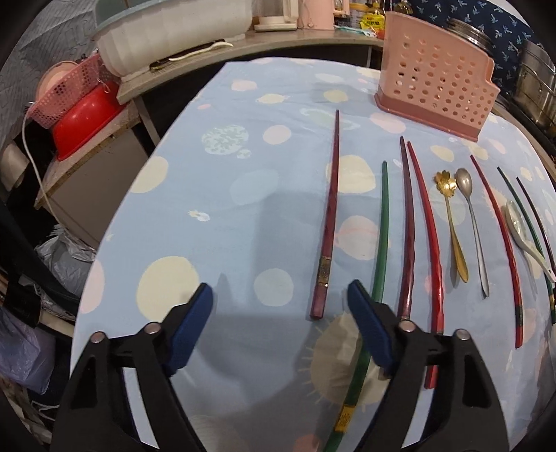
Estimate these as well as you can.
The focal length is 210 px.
Measured from the camera, the tablecloth at (x=243, y=195) is 17.2 centimetres away.
The maroon chopstick at (x=328, y=223) has a depth from the camera of 15.3 centimetres.
The depth at the surface at (x=369, y=303) is 8.7 centimetres.
The camera sees the surface at (x=276, y=313) at a depth of 12.2 centimetres.
A string stretched from the surface at (x=441, y=167) to the tablecloth at (x=243, y=195) would measure 21.3 centimetres.
The distance between the lens and the surface at (x=262, y=147) is 20.1 centimetres.
